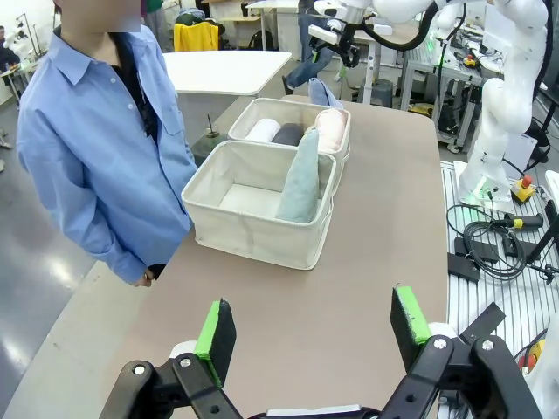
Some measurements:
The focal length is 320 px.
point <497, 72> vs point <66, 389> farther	Point <497, 72>.
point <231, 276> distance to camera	25.1 inches.
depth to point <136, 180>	23.7 inches.
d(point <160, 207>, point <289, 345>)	15.6 inches.
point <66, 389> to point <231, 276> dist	53.4 inches.
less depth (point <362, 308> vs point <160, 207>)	Point <362, 308>.
